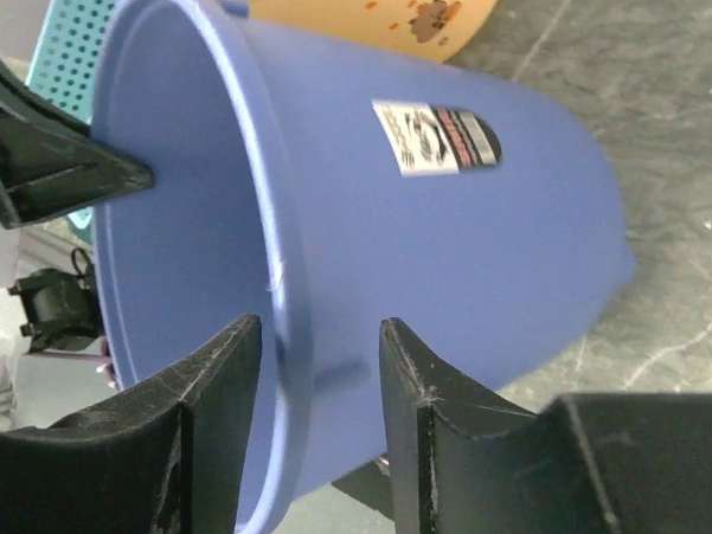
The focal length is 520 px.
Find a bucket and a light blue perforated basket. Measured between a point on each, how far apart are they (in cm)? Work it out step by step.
Bucket: at (385, 187), depth ≈ 18.1 cm
Light blue perforated basket: at (64, 59), depth ≈ 60.3 cm
Gap in the image plane ≈ 40.4 cm
Depth gap = 60.3 − 18.1 = 42.2 cm
Straight-line distance = √(gap in the image plane² + depth gap²) = √(40.4² + 42.2²) = 58.4 cm
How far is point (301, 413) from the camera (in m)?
0.152
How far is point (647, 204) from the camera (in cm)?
37.8
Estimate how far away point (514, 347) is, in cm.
23.9
